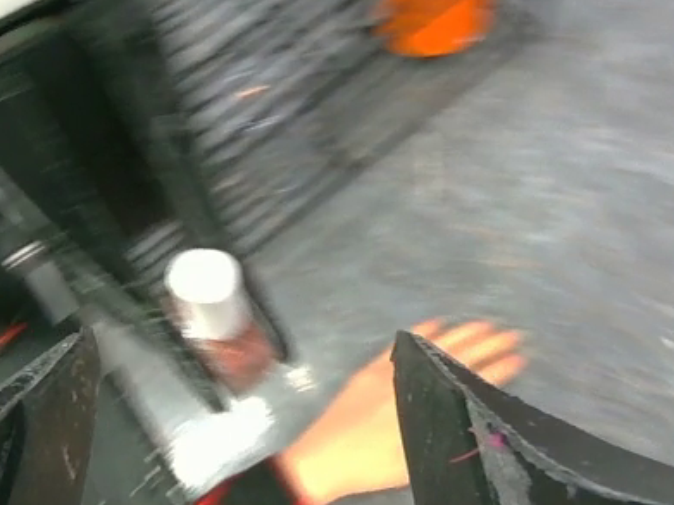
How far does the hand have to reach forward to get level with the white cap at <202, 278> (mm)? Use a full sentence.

The fingertips would draw even with the white cap at <202, 278> after a forward move of 31 millimetres.

